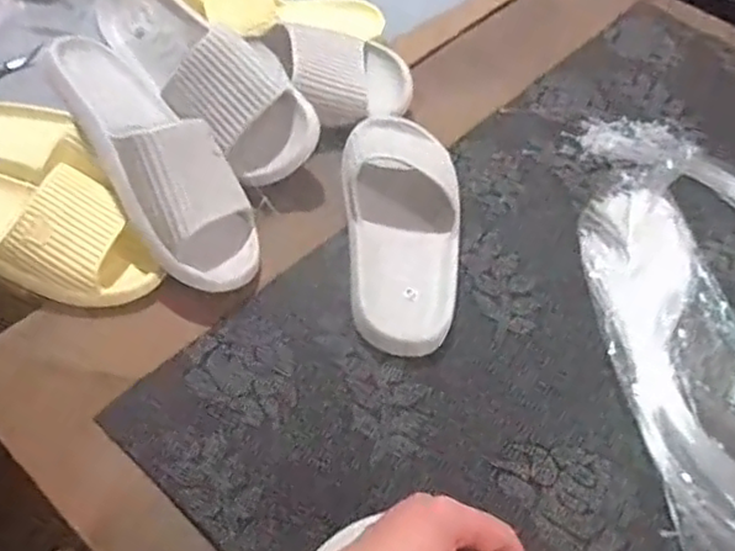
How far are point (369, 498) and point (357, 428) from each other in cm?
5.9

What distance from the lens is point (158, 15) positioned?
0.761 meters

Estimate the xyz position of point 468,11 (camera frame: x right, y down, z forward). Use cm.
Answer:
(11.9, -33.0, 97.8)

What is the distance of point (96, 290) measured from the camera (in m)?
0.602

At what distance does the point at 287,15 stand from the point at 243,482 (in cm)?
54.5

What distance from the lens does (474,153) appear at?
802 millimetres

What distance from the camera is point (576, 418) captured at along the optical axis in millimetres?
615

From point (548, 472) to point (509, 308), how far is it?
0.155 metres

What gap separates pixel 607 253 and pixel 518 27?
425 millimetres

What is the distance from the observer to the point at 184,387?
568 millimetres

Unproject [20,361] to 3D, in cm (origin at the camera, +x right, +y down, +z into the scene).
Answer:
(-28.8, 7.2, 57.1)

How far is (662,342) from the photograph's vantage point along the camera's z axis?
2.190 ft

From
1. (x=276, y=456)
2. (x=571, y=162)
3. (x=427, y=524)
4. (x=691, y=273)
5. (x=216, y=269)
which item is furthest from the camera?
(x=571, y=162)

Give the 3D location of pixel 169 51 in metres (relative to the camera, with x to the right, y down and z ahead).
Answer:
(-0.215, -0.238, 0.781)

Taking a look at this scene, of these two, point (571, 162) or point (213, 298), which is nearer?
point (213, 298)

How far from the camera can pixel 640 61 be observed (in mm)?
939

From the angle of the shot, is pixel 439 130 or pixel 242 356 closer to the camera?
pixel 242 356

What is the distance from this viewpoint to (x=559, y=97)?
87.1 cm

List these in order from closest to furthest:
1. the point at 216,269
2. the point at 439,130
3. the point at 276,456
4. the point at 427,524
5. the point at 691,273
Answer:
1. the point at 427,524
2. the point at 276,456
3. the point at 216,269
4. the point at 691,273
5. the point at 439,130

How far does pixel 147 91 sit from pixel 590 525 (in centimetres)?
56.1

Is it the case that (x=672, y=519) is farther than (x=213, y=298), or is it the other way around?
(x=213, y=298)

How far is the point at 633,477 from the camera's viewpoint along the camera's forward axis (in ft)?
1.922

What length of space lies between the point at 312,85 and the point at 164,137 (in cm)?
19.8
